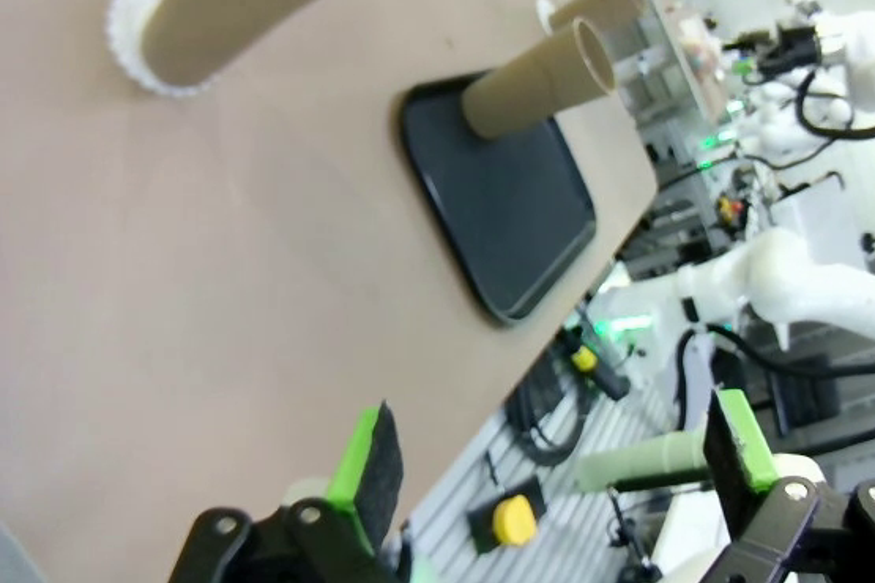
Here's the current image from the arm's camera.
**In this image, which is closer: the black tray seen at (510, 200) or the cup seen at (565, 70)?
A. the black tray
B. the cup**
B

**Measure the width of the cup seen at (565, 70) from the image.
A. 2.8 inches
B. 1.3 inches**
A

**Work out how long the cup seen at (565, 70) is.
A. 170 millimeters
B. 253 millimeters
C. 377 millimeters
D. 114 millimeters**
A

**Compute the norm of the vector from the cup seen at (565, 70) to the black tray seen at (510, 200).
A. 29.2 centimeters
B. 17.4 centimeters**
B

